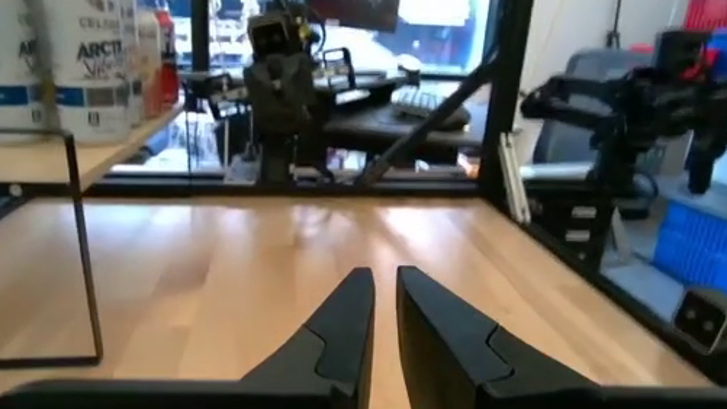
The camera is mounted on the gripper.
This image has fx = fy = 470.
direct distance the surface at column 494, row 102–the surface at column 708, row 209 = 219.7 cm
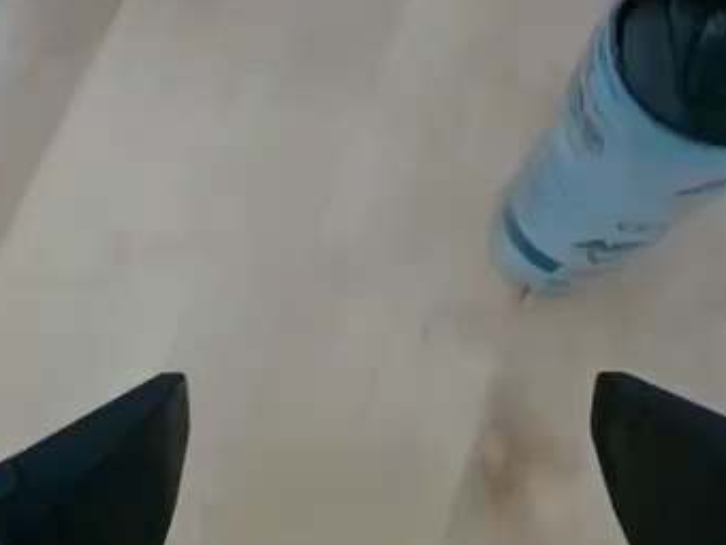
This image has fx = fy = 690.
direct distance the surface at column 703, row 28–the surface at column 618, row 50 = 2.2 cm
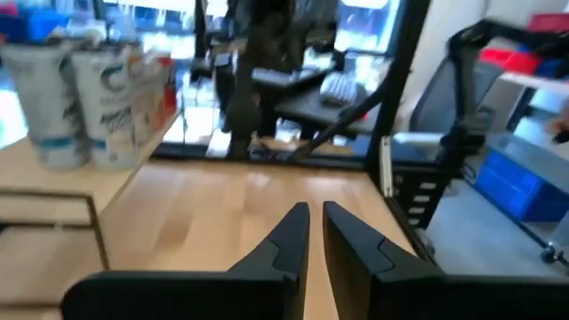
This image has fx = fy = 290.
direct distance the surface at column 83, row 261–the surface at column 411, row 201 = 78.5 cm
